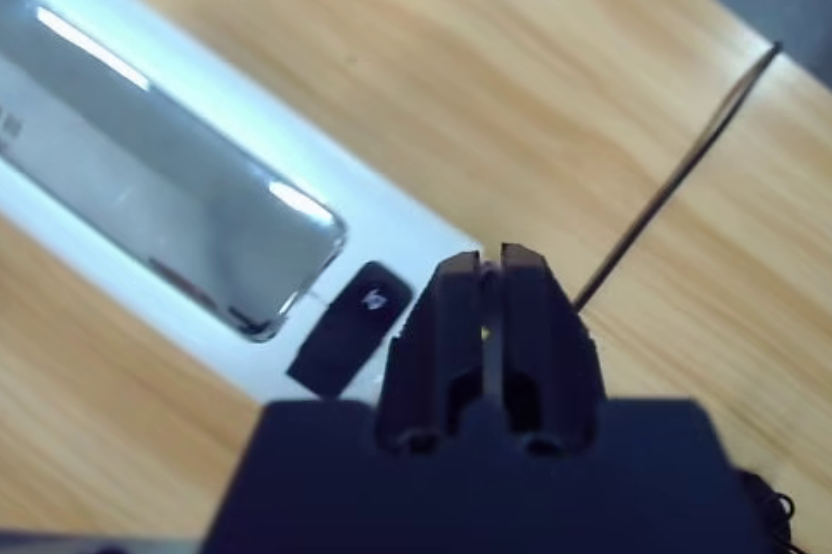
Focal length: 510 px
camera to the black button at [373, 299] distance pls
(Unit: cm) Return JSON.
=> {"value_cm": 17.0}
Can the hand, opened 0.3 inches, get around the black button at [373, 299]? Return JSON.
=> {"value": false}
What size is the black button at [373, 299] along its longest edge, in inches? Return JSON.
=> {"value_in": 1.8}
